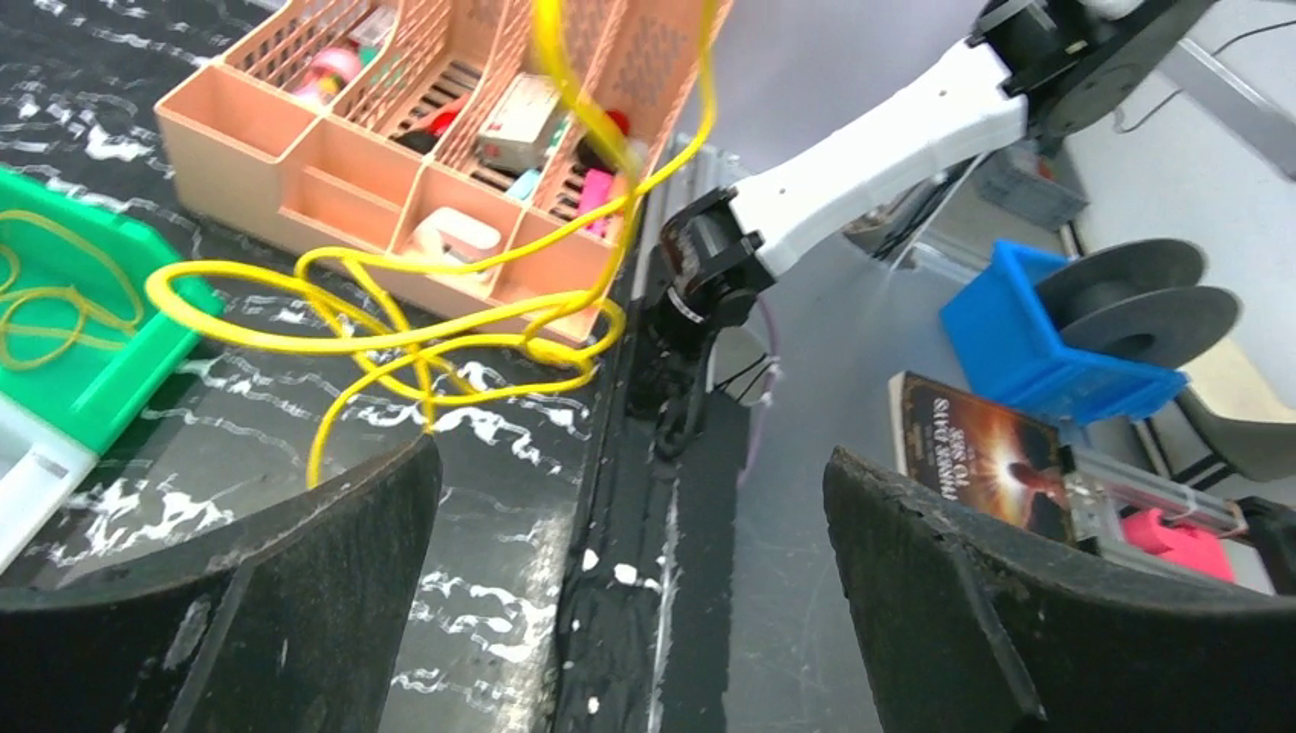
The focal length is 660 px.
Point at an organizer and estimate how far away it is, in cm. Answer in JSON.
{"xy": [1064, 382], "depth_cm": 67.6}
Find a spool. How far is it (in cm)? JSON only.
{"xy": [1127, 304], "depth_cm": 63.4}
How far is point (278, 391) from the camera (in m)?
0.452
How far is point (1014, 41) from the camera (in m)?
0.416
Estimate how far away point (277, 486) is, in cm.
42.0
